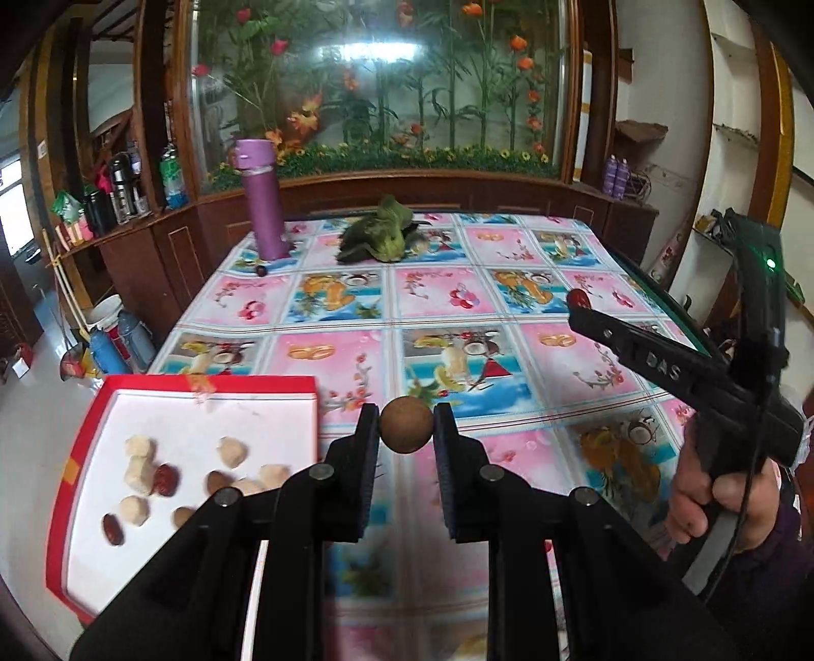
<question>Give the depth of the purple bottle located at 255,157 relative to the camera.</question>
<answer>0.395 metres.</answer>
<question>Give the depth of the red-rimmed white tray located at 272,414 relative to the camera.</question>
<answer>0.261 metres.</answer>
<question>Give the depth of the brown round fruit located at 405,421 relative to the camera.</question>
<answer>0.106 metres.</answer>
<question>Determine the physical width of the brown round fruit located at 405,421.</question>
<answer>0.019 metres.</answer>
